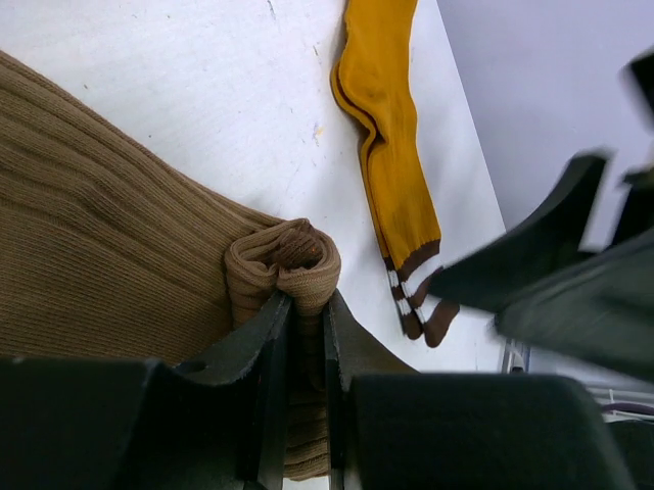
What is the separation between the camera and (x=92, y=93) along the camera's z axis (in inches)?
4.77

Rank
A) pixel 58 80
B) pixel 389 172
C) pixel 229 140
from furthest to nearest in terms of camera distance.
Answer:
pixel 389 172, pixel 229 140, pixel 58 80

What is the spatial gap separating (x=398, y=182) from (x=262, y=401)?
0.21m

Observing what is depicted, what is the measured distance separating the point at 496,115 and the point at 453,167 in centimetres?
16.0

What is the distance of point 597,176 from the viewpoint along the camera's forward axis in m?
0.20

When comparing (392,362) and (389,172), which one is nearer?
(392,362)

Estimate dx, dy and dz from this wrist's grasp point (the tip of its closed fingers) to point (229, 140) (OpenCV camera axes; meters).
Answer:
(-0.033, -0.062, 0.014)

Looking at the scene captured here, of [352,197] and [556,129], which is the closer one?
[352,197]

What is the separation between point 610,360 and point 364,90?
183 millimetres

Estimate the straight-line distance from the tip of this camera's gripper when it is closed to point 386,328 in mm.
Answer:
112

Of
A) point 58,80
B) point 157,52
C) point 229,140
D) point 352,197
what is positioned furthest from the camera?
point 352,197

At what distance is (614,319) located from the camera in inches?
4.96

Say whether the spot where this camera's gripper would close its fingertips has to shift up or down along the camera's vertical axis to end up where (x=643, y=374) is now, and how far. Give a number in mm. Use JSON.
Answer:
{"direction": "down", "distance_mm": 21}

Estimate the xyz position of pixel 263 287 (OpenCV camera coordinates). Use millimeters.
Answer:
(-21, 14, 138)

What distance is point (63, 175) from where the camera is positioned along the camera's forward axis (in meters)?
0.11

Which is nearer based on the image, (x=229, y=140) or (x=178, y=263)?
(x=178, y=263)

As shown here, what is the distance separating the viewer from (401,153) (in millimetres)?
273

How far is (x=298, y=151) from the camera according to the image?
0.652 ft

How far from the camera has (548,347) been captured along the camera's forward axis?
125mm

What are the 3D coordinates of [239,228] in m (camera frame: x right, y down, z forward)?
(-0.033, -0.007, 0.152)

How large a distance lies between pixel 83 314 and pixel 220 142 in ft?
0.27

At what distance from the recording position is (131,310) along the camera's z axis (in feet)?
0.39

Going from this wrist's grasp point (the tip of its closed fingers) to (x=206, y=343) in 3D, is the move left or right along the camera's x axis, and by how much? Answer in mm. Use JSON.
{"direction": "left", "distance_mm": 36}

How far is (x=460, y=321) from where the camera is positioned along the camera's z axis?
1.159 feet

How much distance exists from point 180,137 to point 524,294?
130 mm

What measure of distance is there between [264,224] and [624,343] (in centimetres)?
13.2

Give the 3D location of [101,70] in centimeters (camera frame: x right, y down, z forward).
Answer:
(-7.0, -5.6, 12.4)
